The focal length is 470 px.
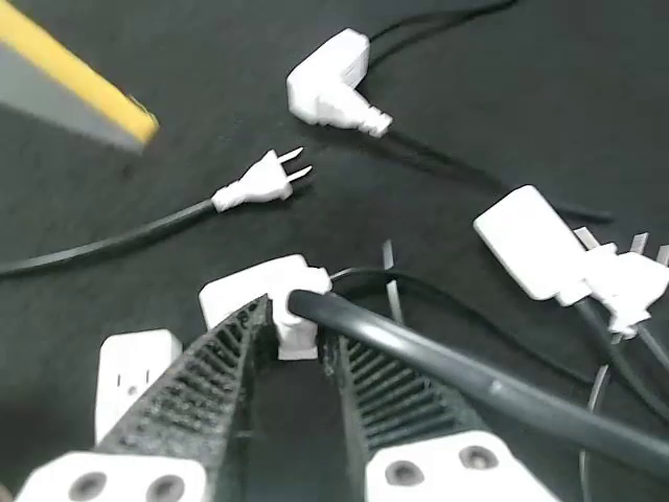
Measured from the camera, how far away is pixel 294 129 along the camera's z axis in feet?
0.92

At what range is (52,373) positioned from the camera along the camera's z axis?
0.720 ft

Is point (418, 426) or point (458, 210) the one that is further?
point (458, 210)

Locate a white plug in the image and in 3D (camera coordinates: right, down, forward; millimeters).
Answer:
(298, 340), at (-8, 27, 130)

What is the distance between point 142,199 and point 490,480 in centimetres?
23.4

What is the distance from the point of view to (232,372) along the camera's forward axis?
10.1 cm

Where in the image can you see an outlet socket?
[243,296]

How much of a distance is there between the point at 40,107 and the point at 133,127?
29mm

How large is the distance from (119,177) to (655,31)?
35.2cm

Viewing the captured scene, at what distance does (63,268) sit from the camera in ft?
0.80

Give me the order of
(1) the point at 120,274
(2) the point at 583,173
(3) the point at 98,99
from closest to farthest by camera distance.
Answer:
(3) the point at 98,99
(1) the point at 120,274
(2) the point at 583,173

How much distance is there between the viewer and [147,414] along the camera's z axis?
8.8 centimetres

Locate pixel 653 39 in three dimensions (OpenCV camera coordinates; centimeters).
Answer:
(21.3, -13.4, 30.9)

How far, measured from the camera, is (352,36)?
0.27m

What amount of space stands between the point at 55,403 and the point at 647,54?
0.39 m

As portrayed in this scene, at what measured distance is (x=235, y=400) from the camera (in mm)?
93

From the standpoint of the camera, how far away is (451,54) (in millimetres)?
305

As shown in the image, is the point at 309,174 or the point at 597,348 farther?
the point at 309,174

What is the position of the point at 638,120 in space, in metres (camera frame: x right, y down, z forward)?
(0.181, -0.072, 0.279)
